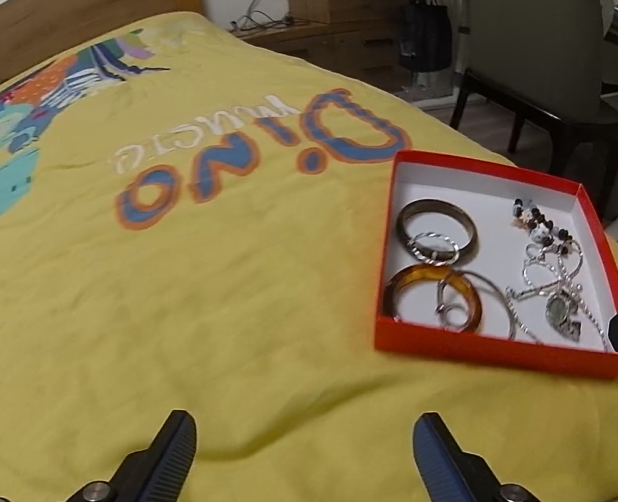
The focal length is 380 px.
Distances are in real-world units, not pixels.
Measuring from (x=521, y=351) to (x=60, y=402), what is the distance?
13.04 inches

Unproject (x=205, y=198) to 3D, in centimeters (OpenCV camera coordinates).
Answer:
(-10.8, -5.7, 38.4)

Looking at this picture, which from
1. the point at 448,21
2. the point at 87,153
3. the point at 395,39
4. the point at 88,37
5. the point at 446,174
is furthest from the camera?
the point at 395,39

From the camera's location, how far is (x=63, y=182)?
0.470 metres

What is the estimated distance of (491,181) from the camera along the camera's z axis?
0.349 m

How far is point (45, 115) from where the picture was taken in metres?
0.796

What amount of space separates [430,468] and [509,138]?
1709 millimetres

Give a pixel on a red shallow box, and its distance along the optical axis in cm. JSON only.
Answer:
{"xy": [492, 354], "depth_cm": 21.8}

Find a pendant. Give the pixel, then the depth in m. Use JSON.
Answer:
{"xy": [556, 309], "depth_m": 0.249}

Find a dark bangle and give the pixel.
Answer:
[437, 224]

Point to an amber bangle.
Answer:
(434, 299)

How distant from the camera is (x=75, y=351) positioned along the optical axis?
0.255m

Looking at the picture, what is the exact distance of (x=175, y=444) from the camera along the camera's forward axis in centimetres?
8.5

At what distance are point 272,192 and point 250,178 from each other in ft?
0.130

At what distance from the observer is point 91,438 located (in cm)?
20.3

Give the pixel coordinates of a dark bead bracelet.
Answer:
(541, 220)

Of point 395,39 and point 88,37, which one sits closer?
point 88,37

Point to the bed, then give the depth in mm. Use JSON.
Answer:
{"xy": [113, 330], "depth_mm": 267}

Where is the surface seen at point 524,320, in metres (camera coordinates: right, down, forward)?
(0.168, 0.047, 0.255)

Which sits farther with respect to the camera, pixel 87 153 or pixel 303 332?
pixel 87 153

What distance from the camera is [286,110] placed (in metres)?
0.538

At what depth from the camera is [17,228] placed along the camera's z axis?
1.312ft

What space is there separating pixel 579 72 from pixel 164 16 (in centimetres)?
142.8
